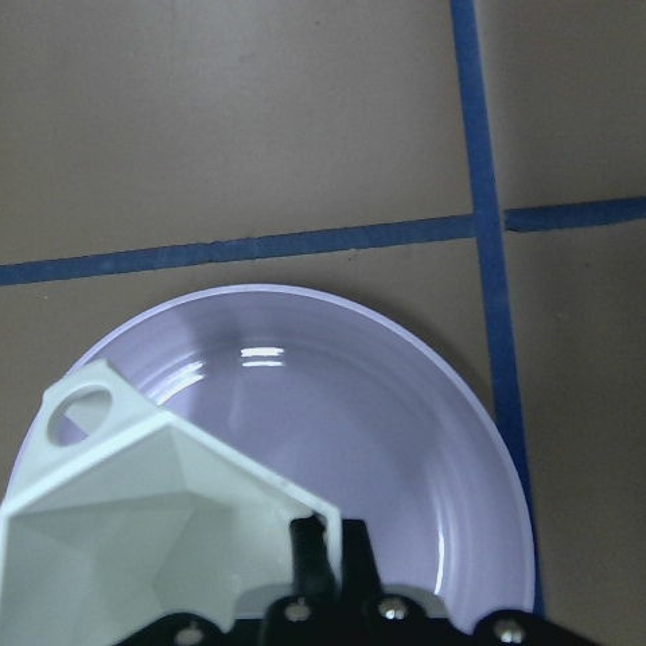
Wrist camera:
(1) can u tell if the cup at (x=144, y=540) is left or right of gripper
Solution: I'd say left.
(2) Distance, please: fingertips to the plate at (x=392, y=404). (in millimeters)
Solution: Approximately 91 mm.
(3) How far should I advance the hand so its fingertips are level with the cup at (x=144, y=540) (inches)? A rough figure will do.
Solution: Still 1 in.
